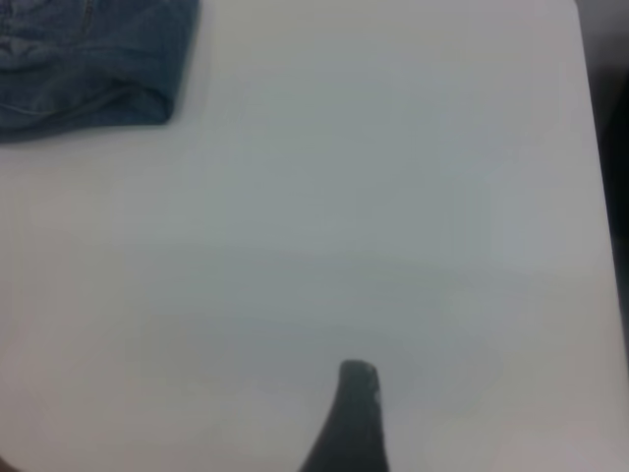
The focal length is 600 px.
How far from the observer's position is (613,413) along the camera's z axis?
1.347ft

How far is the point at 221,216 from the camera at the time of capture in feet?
1.611

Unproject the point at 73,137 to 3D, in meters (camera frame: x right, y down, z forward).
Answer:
(-0.211, -0.093, 0.538)

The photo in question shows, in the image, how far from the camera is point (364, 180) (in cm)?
51.2

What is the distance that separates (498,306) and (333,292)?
0.407 ft

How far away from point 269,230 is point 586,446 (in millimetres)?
273

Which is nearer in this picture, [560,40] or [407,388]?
[407,388]

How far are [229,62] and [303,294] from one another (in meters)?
0.268

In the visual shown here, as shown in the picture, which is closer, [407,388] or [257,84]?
[407,388]

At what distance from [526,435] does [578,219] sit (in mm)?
189

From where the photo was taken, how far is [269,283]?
45.8 centimetres

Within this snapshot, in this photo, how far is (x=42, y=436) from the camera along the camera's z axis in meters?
0.400

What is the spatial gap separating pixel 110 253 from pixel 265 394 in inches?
6.69

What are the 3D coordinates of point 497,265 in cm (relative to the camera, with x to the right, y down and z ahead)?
(14.7, 1.9, 46.9)

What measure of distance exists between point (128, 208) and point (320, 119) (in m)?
0.189

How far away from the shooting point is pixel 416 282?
460 millimetres

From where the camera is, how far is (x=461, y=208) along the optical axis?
49.7cm

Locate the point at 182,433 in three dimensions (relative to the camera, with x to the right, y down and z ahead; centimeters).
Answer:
(-8.4, 12.8, 40.0)

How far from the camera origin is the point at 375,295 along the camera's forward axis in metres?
0.454

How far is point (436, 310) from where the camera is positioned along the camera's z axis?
448 millimetres
